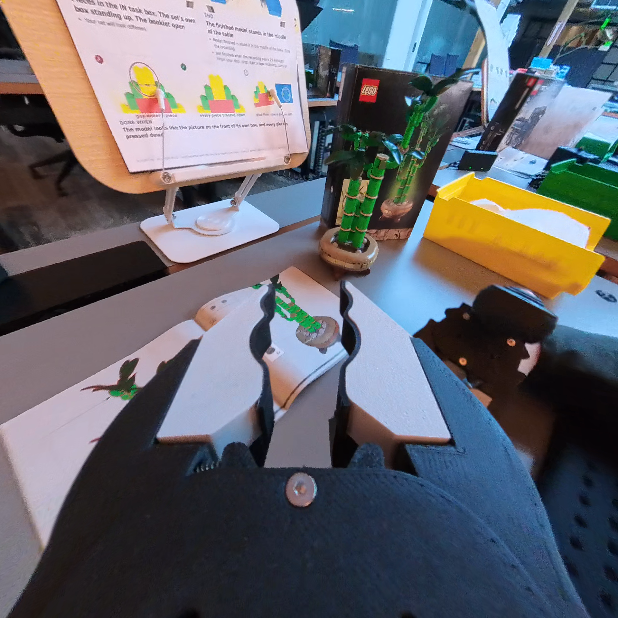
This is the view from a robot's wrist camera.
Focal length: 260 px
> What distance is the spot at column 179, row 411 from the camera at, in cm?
6.9 centimeters.
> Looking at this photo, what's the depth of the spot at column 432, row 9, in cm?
477.6 centimeters.
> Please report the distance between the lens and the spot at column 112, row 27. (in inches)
10.4 inches.
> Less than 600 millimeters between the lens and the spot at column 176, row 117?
Yes.
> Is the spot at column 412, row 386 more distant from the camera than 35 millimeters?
Yes.
